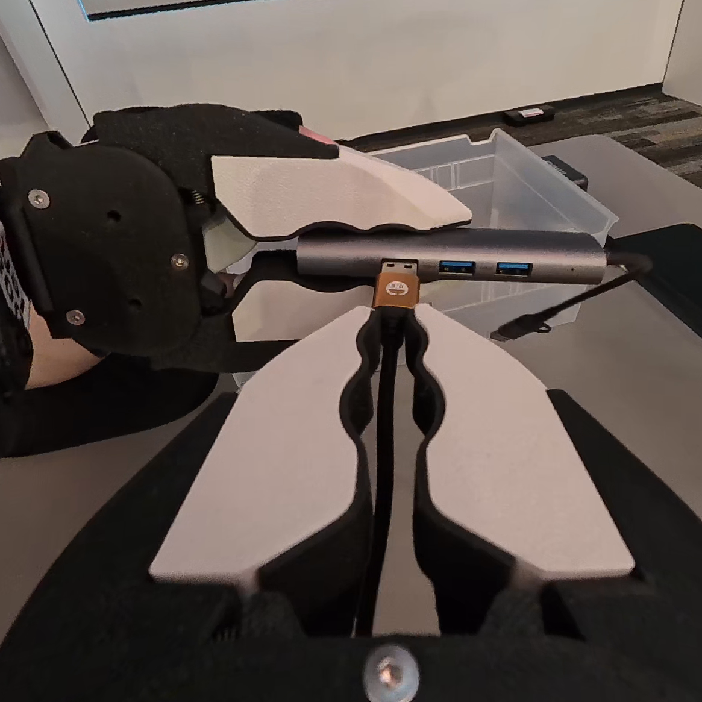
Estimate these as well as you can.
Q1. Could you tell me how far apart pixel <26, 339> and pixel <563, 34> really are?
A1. 333.1 cm

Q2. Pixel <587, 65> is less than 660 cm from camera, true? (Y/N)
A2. Y

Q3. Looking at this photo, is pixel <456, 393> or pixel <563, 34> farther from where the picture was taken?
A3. pixel <563, 34>

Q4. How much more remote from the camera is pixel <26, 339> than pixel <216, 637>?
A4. 8.2 cm

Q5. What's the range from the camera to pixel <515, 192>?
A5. 46.1 cm

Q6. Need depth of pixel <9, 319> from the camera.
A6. 13.3 cm

